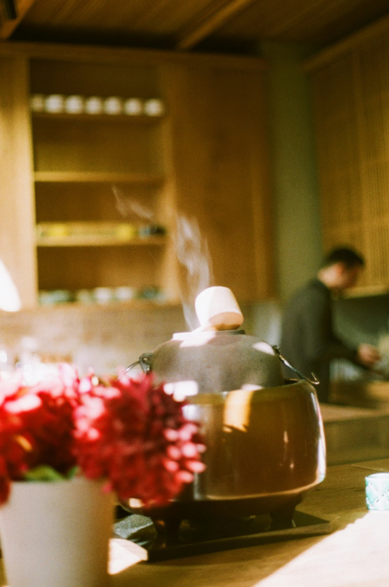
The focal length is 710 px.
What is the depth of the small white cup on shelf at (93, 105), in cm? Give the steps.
Edge pixels: (85, 105), (103, 105)
Real size ≈ 9.8 cm
Size in the image = 103 - 85 = 18 px
Distance from the camera = focal length × real size / size in the image = 710 × 9.8 / 18 = 386.6 cm
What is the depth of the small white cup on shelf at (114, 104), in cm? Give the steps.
Edge pixels: (104, 105), (122, 105)
Real size ≈ 10.0 cm
Size in the image = 122 - 104 = 18 px
Distance from the camera = focal length × real size / size in the image = 710 × 10.0 / 18 = 394.4 cm
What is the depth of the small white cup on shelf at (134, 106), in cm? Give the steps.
Edge pixels: (124, 106), (142, 106)
Real size ≈ 10.6 cm
Size in the image = 142 - 124 = 18 px
Distance from the camera = focal length × real size / size in the image = 710 × 10.6 / 18 = 418.1 cm
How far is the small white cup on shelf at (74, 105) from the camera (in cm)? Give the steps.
Edge pixels: (65, 104), (83, 104)
Real size ≈ 10.2 cm
Size in the image = 83 - 65 = 18 px
Distance from the camera = focal length × real size / size in the image = 710 × 10.2 / 18 = 402.3 cm
